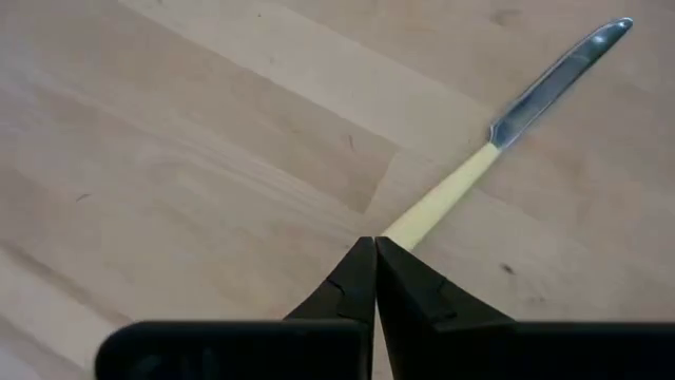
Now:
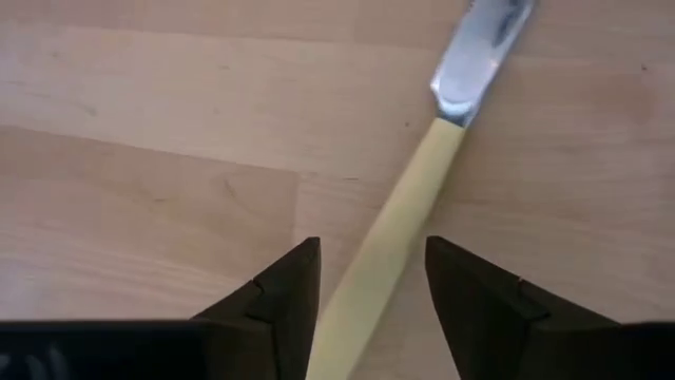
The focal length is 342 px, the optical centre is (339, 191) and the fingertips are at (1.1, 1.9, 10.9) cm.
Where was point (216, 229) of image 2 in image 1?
[332, 163]
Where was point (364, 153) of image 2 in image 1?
[441, 148]
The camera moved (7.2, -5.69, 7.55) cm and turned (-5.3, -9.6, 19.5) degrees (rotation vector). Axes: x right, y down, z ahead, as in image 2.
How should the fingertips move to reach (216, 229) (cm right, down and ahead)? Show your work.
In image 1: (332, 163)
Lens distortion: small
Corrected for the turn = (332, 163) rotated by (5.3, 9.6, -19.5) degrees = (374, 125)
Parallax in x = 374 - 216 = 158 px
Pixels from centre = 374 - 339 = 35 px
Depth = (focal length * move right - pixels from centre * move ahead) / parallax = (342 * 7.2 - 35 * 7.55) / 158 = (2462.4 - 264.25) / 158 = 2198.15 / 158 = 13.9 cm
Right of the camera = (x - centre x) * depth / focal length = (216 - 339) * 13.9 / 342 = -5.0 cm
Down from the camera = (y - centre y) * depth / focal length = (229 - 191) * 13.9 / 342 = 1.5 cm
From the fingertips = (right, down, depth) - fingertips = (-5.0, 1.5, 13.9) - (1.1, 1.9, 10.9) = (-6.1, -0.4, 3.0) cm
Between the fingers? no
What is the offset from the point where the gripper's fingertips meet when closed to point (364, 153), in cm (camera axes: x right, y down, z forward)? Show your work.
In image 1: (441, 148)
Lens distortion: small
Corrected for the turn = (441, 148) rotated by (5.3, 9.6, -19.5) degrees = (481, 67)
Parallax in x = 481 - 364 = 117 px
Pixels from centre = 481 - 339 = 142 px
Depth = (focal length * move right - pixels from centre * move ahead) / parallax = (342 * 7.2 - 142 * 7.55) / 117 = (2462.4 - 1072.1) / 117 = 1390.3 / 117 = 11.9 cm
Right of the camera = (x - centre x) * depth / focal length = (364 - 339) * 11.9 / 342 = 0.9 cm
Down from the camera = (y - centre y) * depth / focal length = (153 - 191) * 11.9 / 342 = -1.3 cm
From the fingertips = (right, down, depth) - fingertips = (0.9, -1.3, 11.9) - (1.1, 1.9, 10.9) = (-0.2, -3.2, 1.0) cm
Between the fingers? no
